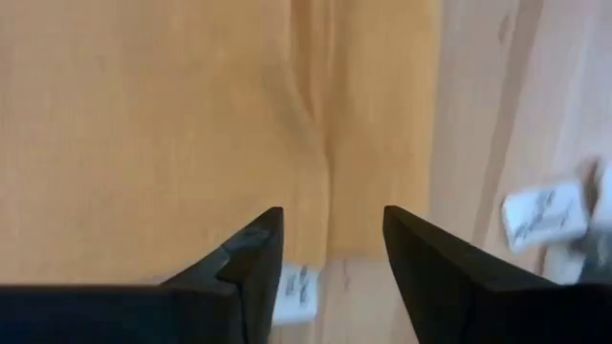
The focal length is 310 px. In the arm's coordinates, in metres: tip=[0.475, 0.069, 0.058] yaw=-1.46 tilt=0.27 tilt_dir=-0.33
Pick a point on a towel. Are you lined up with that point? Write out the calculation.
Towel: pixel (320, 143)
Going straight down, the gripper lands at: (312, 193)
Error right in the image ≈ 0.004 m
Error up in the image ≈ 0.027 m
Image right, in the arm's axes = (cos(yaw), sin(yaw)) = (cos(-1.46), sin(-1.46)) = (0.111, -0.994)
Image up, in the arm's axes = (-sin(yaw), cos(yaw)) = (0.994, 0.111)
Move = error right * image right + error up * image up = 0.004 * (0.111, -0.994) + 0.027 * (0.994, 0.111) = (0.027, -0.001) m
Goal = tip + move = (0.475, 0.069) + (0.027, -0.001) = (0.502, 0.068) m
Distance to move = sqrt(0.027^2 + (-0.001)^2) = 0.027 m
Lined up (within 0.02 m)? 0.027 >= 0.02, so no
